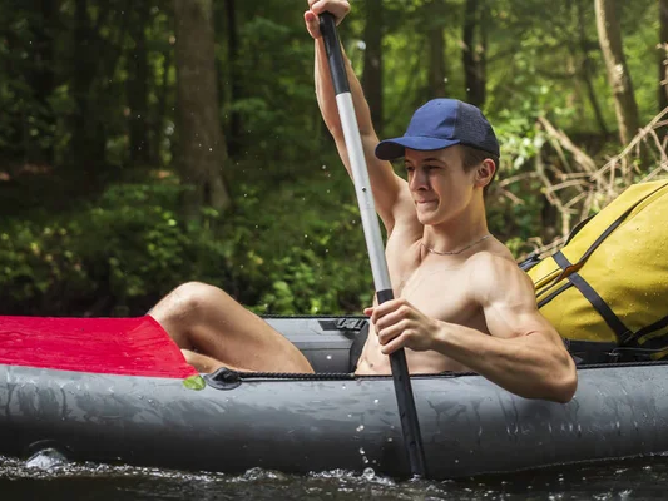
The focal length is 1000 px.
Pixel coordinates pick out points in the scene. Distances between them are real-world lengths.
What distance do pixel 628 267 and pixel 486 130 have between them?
0.78 metres

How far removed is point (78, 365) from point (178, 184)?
461 centimetres

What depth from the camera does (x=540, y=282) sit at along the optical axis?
3.64m

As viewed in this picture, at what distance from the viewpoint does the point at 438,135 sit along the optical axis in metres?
3.03

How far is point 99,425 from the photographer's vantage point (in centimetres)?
293

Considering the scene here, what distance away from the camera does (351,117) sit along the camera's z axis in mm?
3116

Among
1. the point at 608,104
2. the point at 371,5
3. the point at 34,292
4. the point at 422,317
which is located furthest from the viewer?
the point at 608,104

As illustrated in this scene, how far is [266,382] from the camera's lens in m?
3.02

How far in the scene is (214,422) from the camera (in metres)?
2.94

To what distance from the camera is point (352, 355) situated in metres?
3.73

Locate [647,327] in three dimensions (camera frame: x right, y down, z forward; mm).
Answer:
(1103, 271, 3534)

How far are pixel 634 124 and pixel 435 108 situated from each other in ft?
15.3

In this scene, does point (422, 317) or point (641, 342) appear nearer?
point (422, 317)

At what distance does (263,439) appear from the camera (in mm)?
2939

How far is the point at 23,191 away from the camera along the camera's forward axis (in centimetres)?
839

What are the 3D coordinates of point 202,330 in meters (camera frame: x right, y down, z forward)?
(-0.45, 0.27, 3.44)

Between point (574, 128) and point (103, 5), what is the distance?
517cm

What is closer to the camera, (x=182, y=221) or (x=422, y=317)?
(x=422, y=317)

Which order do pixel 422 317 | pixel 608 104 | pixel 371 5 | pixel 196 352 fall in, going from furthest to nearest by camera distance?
pixel 608 104, pixel 371 5, pixel 196 352, pixel 422 317

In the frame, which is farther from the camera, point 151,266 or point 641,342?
point 151,266

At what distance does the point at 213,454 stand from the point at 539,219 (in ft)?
19.6

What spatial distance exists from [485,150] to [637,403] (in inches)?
39.0

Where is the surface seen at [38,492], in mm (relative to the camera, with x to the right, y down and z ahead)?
(-869, 712, 2942)
